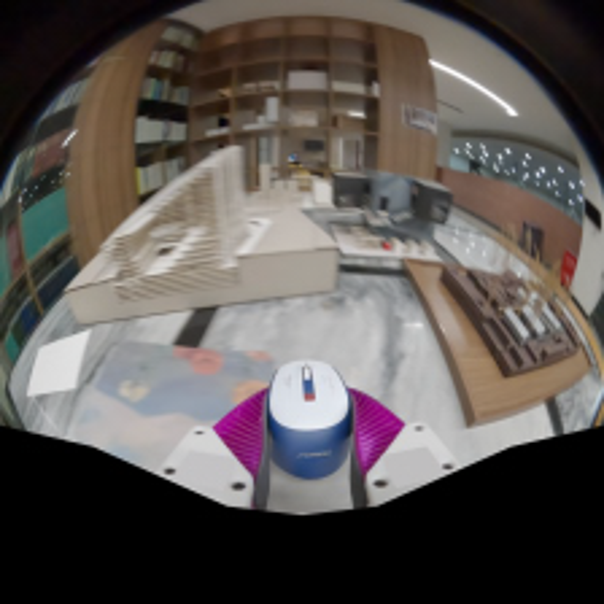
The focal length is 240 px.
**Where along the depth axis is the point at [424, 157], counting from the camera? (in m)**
Somewhere near 2.076 meters.

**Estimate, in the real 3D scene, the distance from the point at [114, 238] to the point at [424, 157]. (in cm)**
Close to 294.0 centimeters.

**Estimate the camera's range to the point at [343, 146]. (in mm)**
That's 5613 millimeters.

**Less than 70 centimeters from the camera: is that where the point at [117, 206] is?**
No

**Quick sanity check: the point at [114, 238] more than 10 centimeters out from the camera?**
Yes

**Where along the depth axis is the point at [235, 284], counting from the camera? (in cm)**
The point at [235, 284] sits about 37.2 centimeters away.

